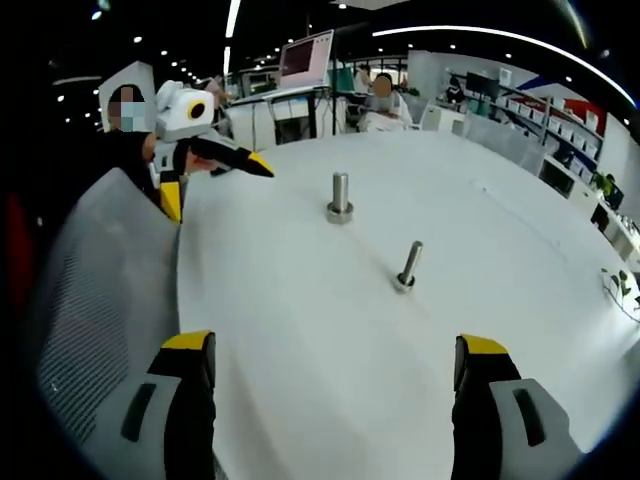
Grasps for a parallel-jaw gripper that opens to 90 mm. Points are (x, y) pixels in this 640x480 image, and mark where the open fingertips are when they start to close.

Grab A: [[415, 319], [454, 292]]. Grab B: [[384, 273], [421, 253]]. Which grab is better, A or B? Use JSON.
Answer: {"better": "B", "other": "misses"}

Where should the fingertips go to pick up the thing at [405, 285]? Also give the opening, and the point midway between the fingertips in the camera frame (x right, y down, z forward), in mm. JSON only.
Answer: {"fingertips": [[385, 263], [432, 272]], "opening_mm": 46, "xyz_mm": [75, 21, 182]}

